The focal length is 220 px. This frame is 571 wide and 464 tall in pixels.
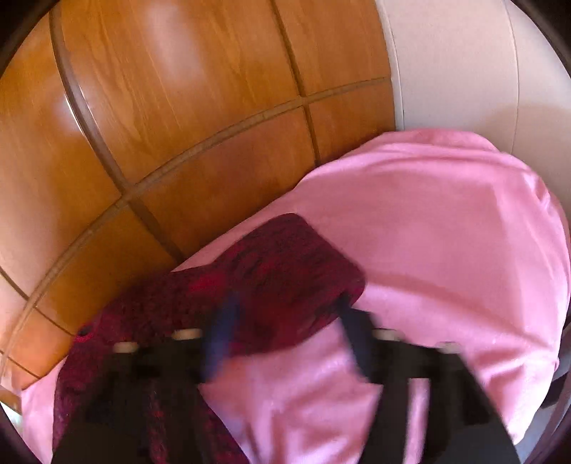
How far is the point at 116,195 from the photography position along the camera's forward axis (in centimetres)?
27.3

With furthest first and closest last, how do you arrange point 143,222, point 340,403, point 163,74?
point 143,222, point 163,74, point 340,403

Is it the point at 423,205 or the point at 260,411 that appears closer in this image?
the point at 260,411

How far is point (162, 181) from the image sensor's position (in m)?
0.315

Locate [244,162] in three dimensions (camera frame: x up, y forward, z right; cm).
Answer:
(14.5, 38.7, -7.7)

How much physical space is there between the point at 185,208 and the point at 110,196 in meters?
0.144

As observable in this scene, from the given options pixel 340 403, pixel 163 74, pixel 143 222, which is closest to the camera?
pixel 340 403

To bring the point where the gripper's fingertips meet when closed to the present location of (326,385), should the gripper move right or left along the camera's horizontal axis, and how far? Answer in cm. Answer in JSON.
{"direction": "right", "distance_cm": 3.8}

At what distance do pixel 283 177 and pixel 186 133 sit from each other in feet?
0.754

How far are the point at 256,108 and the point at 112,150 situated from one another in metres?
0.254

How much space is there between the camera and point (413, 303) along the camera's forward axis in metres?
0.202

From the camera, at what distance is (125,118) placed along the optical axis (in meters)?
0.219

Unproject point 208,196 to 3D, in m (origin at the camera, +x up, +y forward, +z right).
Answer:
(0.083, 0.385, -0.142)

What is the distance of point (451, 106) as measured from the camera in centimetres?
43.7

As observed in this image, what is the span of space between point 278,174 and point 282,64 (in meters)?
0.231

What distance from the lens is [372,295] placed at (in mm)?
227

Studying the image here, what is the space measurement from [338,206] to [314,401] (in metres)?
0.293

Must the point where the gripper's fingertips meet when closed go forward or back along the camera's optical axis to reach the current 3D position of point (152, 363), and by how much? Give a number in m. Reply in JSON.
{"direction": "back", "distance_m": 0.067}

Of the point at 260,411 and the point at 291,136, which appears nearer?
the point at 260,411

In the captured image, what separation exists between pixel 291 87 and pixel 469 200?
380 mm

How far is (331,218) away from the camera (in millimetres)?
347

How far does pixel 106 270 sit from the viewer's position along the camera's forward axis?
1.043ft

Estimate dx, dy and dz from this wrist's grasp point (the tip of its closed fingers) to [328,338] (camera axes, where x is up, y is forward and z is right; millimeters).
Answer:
(-65, 81, 43)

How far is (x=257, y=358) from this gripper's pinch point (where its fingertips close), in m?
0.128

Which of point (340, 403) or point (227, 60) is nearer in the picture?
point (340, 403)

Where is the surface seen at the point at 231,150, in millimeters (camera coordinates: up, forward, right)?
(160, 359, -95)

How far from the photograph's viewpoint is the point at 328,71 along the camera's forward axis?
36.0 cm
